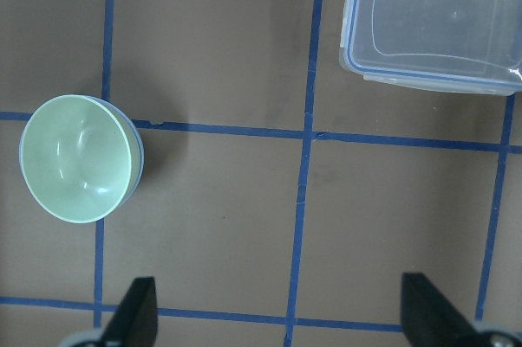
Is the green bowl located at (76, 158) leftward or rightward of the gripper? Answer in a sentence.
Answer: With respect to the fingers, the green bowl located at (76, 158) is located on the left.
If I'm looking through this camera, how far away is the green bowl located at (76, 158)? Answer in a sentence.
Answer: The picture puts the green bowl located at (76, 158) at a depth of 48.5cm.
